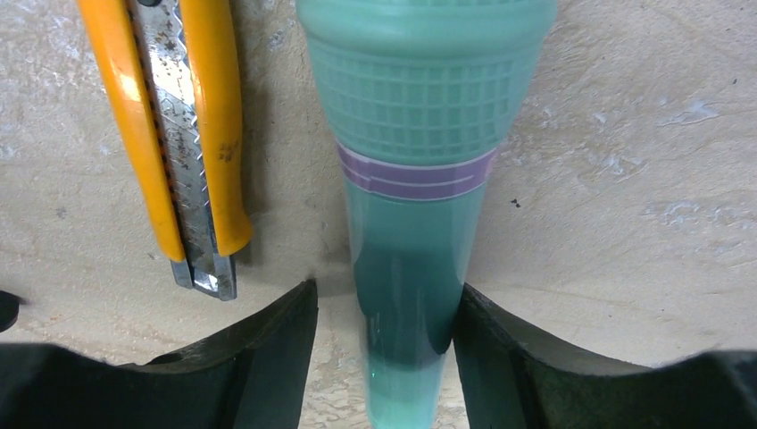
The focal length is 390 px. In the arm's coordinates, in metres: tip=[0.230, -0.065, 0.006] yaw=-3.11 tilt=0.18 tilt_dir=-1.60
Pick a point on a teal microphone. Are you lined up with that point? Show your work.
Teal microphone: at (415, 179)
Where the gripper would land: (380, 288)
Error right in the picture ≈ 0.007 m
Error up in the picture ≈ 0.066 m
Picture right, in the arm's axes = (cos(yaw), sin(yaw)) = (cos(-3.11), sin(-3.11)) = (-1.000, -0.032)
Picture up, in the arm's axes = (-sin(yaw), cos(yaw)) = (0.032, -1.000)
Move = error right × picture right + error up × picture up = 0.007 × (-1.000, -0.032) + 0.066 × (0.032, -1.000) = (-0.005, -0.066) m
Goal = tip + move = (0.230, -0.065) + (-0.005, -0.066) = (0.225, -0.131) m
Distance to move = √((-0.005)² + (-0.066)²) = 0.066 m
Lined up (within 0.02 m)? 0.066 ≥ 0.02, so no
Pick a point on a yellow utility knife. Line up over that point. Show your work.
Yellow utility knife: at (178, 134)
Where the gripper would land: (380, 288)
Error right in the picture ≈ -0.050 m
Error up in the picture ≈ 0.069 m
Picture right, in the arm's axes = (cos(yaw), sin(yaw)) = (cos(-3.11), sin(-3.11)) = (-1.000, -0.032)
Picture up, in the arm's axes = (-sin(yaw), cos(yaw)) = (0.032, -1.000)
Move = error right × picture right + error up × picture up = -0.050 × (-1.000, -0.032) + 0.069 × (0.032, -1.000) = (0.052, -0.067) m
Goal = tip + move = (0.230, -0.065) + (0.052, -0.067) = (0.282, -0.132) m
Distance to move = √(0.052² + (-0.067)²) = 0.085 m
Lined up before moving (within 0.02 m)? 0.085 ≥ 0.02, so no
